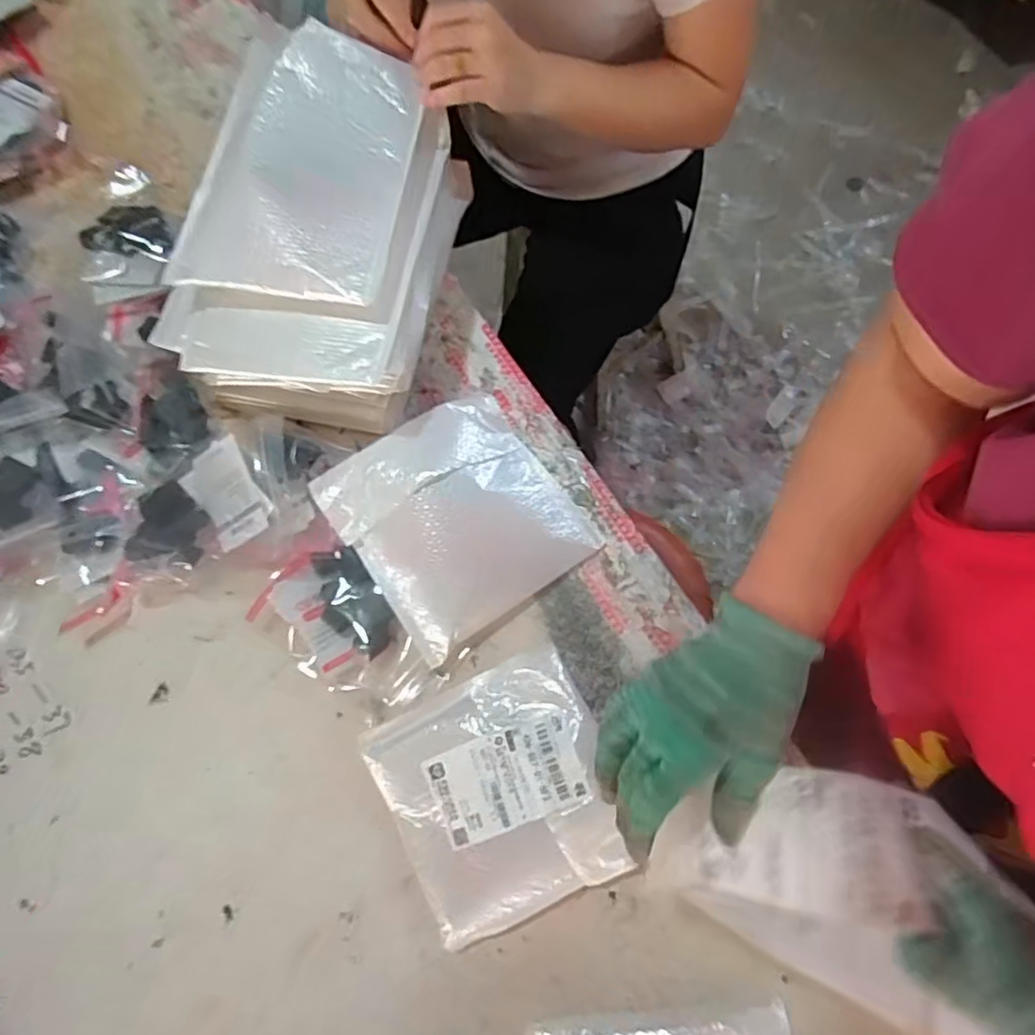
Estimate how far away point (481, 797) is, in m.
0.504
